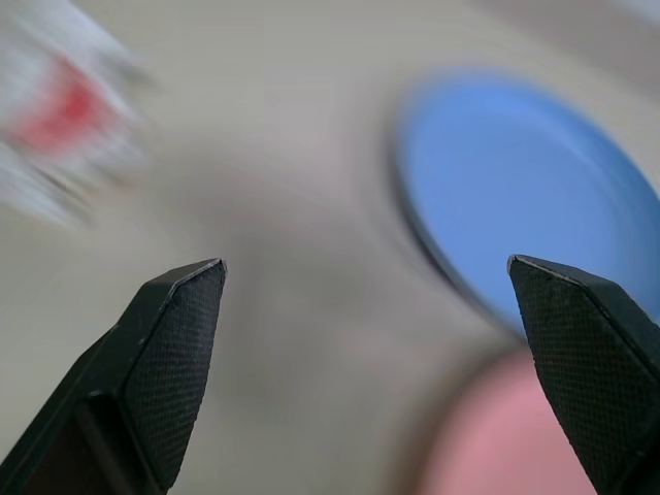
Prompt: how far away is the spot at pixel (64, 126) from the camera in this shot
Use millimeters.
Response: about 196 millimeters

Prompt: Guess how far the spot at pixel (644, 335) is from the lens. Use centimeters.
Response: about 6.3 centimeters

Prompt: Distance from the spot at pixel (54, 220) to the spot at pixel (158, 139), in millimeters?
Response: about 63 millimeters

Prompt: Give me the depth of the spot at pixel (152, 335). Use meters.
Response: about 0.065 meters

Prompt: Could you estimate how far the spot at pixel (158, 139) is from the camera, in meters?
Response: about 0.207 meters

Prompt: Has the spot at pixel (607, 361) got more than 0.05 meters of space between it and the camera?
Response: yes

